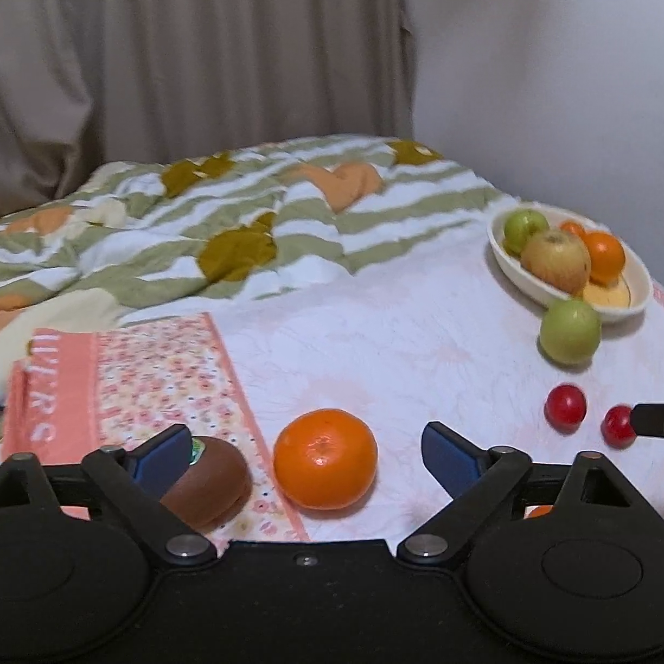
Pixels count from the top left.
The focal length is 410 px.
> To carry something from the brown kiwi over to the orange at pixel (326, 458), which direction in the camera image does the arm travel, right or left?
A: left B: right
B
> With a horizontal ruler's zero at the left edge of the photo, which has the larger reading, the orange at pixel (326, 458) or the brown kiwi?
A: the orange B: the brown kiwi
A
